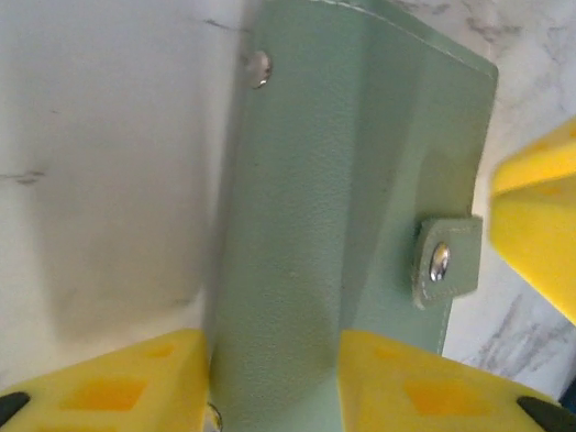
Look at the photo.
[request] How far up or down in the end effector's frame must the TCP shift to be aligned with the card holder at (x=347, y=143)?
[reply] 4.5 cm up.
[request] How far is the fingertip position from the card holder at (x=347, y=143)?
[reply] Approximately 4.8 cm.
